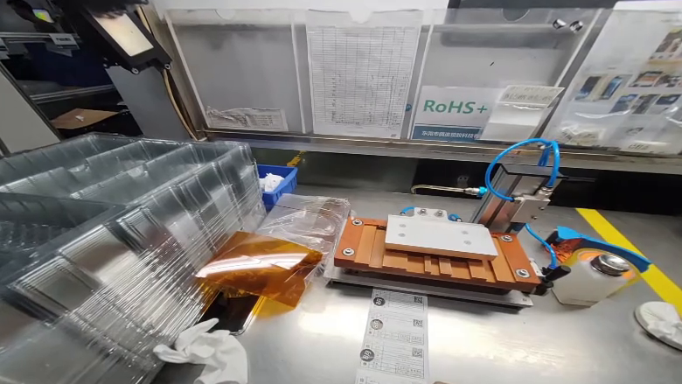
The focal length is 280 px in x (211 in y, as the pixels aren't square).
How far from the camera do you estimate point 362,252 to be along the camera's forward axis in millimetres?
432

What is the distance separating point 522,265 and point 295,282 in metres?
0.37

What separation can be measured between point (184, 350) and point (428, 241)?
1.267 ft

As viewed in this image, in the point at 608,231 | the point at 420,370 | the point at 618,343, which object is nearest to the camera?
the point at 420,370

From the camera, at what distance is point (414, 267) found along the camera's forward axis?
409 mm

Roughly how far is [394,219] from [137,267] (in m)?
0.37

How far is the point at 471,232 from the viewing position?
1.472 ft

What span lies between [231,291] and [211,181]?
23.1 cm

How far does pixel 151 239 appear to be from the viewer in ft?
0.99

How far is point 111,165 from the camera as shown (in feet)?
1.58

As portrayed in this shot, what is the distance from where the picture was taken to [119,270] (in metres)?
0.27

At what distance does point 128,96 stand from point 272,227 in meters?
0.60

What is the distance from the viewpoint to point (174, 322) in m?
0.34

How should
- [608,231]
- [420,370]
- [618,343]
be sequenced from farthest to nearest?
[608,231], [618,343], [420,370]

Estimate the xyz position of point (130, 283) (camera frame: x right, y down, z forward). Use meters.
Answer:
(-0.218, 0.126, 0.277)

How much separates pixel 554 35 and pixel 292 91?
490mm

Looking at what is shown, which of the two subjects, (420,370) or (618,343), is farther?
(618,343)

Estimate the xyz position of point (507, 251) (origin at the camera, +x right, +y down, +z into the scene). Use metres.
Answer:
(0.274, 0.129, 0.437)

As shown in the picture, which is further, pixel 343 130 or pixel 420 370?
pixel 343 130

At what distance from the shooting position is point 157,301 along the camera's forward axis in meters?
0.32

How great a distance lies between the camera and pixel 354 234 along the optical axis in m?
0.47

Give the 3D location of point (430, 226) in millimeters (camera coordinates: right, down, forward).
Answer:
(153, 78, 461)
